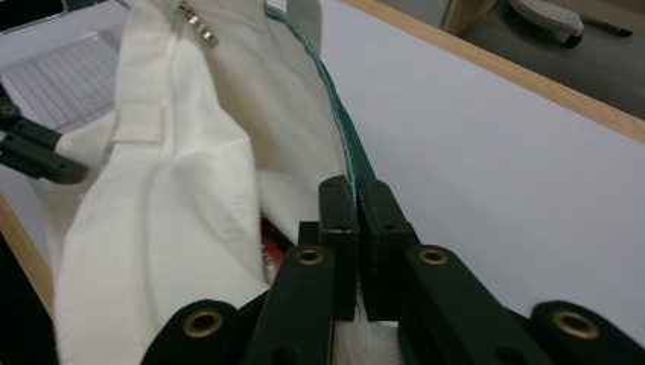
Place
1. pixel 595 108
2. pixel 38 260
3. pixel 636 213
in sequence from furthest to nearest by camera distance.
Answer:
pixel 595 108
pixel 636 213
pixel 38 260

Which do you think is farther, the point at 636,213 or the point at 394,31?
the point at 394,31

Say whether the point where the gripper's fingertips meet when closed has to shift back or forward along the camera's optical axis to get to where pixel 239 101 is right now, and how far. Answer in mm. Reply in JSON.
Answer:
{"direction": "forward", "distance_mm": 106}

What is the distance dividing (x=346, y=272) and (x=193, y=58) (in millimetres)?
190

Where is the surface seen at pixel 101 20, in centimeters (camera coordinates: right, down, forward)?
(-31.5, -23.1, 46.8)

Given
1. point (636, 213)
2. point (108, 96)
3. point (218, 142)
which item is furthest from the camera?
point (108, 96)

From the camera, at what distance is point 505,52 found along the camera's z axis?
4.863 feet

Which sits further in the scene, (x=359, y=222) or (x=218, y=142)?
(x=218, y=142)

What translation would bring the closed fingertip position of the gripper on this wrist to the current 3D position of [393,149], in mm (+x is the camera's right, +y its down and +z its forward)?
(65, -40, 230)

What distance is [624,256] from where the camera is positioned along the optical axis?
0.280 meters

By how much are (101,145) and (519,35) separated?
1.868 metres

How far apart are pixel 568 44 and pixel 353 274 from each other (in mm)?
1954

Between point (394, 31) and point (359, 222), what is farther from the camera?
point (394, 31)

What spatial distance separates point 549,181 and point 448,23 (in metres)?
1.343

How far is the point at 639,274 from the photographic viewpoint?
0.271 meters

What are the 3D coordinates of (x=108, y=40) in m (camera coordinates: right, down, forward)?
(-0.286, -0.191, 0.441)

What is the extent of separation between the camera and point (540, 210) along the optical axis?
30.5cm

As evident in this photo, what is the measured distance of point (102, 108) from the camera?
14.19 inches

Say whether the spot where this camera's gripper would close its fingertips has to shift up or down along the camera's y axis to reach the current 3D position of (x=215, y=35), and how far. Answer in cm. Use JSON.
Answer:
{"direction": "up", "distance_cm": 10.0}

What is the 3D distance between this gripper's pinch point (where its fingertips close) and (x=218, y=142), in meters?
0.124

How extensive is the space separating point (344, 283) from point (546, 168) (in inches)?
13.41

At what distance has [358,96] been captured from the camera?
38.9cm

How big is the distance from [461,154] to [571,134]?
0.444 ft

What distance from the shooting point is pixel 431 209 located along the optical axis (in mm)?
302

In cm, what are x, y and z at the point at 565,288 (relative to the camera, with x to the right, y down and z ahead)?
(19.5, 8.5, 26.2)

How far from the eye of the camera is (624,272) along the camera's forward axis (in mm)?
271

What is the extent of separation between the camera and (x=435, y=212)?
0.985 ft
